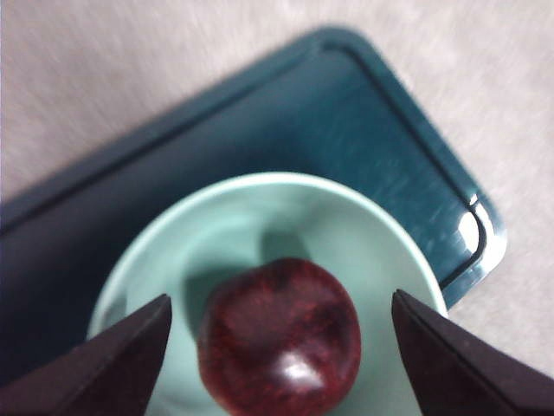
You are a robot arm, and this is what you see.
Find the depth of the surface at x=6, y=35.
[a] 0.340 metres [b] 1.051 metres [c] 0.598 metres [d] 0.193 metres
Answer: [d] 0.193 metres
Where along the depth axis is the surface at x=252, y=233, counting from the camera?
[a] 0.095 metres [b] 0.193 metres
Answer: [b] 0.193 metres
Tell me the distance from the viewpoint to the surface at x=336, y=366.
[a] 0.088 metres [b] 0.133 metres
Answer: [b] 0.133 metres
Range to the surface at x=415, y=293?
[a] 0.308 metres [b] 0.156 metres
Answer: [b] 0.156 metres
